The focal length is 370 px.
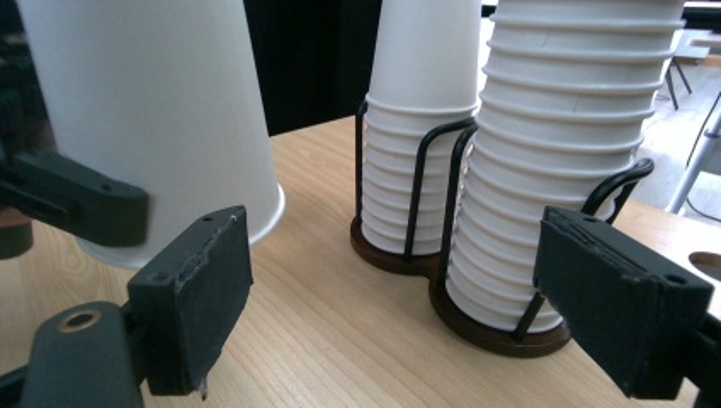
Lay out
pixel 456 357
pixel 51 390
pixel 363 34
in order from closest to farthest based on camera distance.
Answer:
pixel 51 390 < pixel 456 357 < pixel 363 34

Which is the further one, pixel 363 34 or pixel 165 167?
pixel 363 34

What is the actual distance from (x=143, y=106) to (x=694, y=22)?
3.896 ft

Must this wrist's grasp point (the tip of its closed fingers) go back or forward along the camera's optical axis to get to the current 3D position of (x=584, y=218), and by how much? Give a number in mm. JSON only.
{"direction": "back", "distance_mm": 23}

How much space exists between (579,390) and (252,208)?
0.218 metres

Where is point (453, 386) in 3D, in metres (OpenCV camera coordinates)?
(0.057, 0.110, 0.221)

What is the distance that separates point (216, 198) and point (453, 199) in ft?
0.502

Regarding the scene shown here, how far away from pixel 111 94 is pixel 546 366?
0.271 m

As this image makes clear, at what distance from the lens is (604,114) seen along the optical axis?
16.9 centimetres

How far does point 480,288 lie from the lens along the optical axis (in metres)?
0.237

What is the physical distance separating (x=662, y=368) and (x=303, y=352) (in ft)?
0.683

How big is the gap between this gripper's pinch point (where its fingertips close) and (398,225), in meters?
0.182

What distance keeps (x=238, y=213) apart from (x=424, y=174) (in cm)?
19.4

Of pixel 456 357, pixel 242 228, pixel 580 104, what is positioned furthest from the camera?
pixel 456 357

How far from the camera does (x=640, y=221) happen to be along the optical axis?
1.266 ft

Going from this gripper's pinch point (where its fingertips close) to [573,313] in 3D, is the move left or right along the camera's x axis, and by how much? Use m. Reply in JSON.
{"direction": "right", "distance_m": 0.040}

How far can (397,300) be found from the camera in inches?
11.11

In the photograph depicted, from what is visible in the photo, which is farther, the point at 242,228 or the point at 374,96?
the point at 374,96

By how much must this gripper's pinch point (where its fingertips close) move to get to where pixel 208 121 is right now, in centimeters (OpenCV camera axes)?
(-6.6, -4.0, 2.7)

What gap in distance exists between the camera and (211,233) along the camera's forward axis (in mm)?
80

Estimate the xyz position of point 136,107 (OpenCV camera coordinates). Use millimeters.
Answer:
(-77, -34, 127)

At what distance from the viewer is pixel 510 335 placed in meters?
0.237

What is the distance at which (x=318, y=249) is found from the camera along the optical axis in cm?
33.5

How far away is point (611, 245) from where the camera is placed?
7.6 cm

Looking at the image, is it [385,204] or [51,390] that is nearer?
[51,390]

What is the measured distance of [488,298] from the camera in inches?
9.26

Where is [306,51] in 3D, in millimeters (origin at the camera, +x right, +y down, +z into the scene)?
(-190, -561, 1351)
